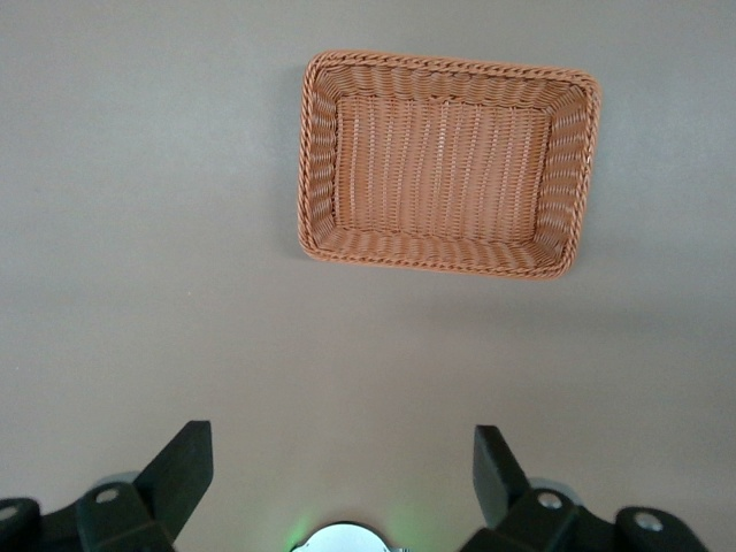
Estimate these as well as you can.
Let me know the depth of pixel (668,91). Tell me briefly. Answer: The camera sees pixel (668,91) at a depth of 561 millimeters.
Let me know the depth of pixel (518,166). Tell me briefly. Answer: The camera sees pixel (518,166) at a depth of 584 millimeters.
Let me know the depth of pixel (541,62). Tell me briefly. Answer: The camera sees pixel (541,62) at a depth of 558 millimeters.
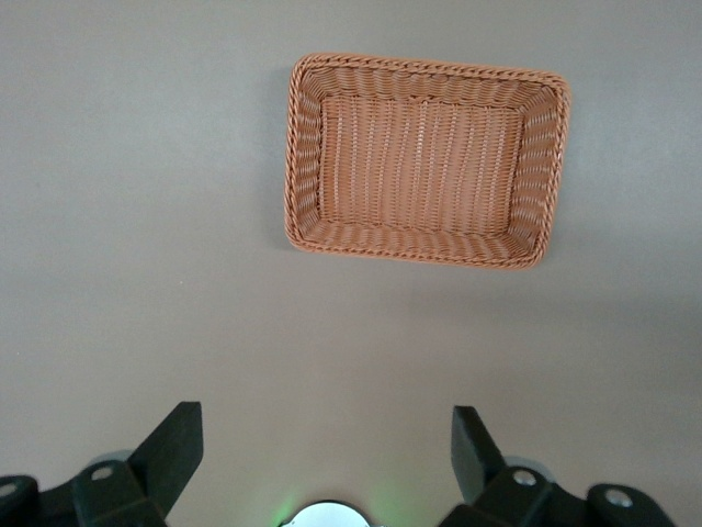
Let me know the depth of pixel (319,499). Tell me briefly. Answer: The camera sees pixel (319,499) at a depth of 712 millimeters.
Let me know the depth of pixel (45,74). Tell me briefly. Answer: The camera sees pixel (45,74) at a depth of 582 millimeters.
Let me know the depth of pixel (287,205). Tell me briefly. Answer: The camera sees pixel (287,205) at a depth of 551 millimeters.
